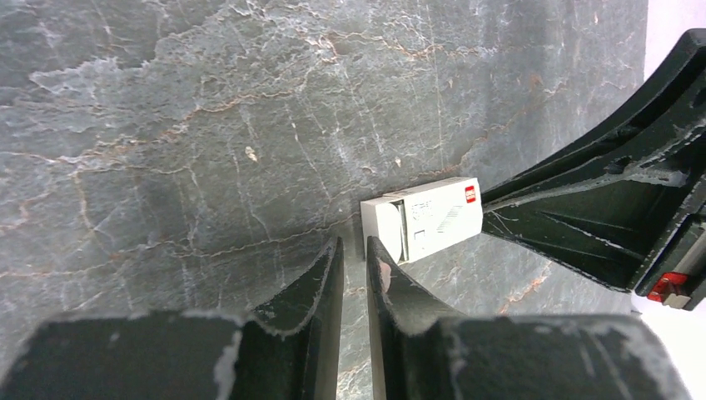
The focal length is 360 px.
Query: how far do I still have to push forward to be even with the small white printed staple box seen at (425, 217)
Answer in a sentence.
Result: The approach-axis offset between the TCP and the small white printed staple box is 1.8 centimetres.
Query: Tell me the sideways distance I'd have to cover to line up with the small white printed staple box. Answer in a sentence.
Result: The arm's lateral step to align the jaws with the small white printed staple box is 3.2 centimetres to the right.
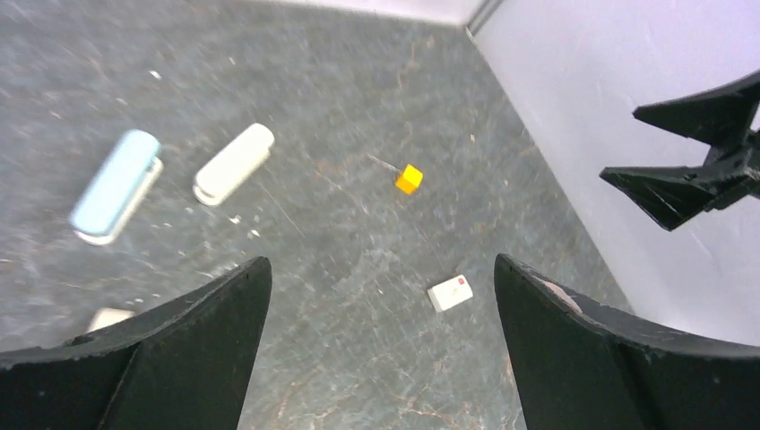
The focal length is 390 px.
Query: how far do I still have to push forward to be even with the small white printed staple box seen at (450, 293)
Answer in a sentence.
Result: The approach-axis offset between the TCP and the small white printed staple box seen at (450, 293) is 15.4 centimetres.
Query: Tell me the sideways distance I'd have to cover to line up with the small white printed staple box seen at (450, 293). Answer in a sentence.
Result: The arm's lateral step to align the jaws with the small white printed staple box seen at (450, 293) is 8.4 centimetres to the right.
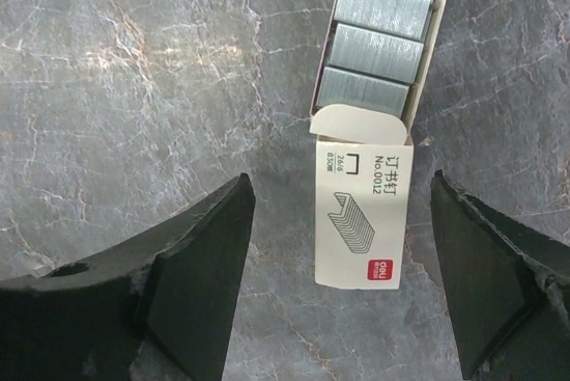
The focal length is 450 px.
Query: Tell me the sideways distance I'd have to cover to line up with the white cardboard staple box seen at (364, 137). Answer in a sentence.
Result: The arm's lateral step to align the jaws with the white cardboard staple box is 0.7 centimetres to the right.
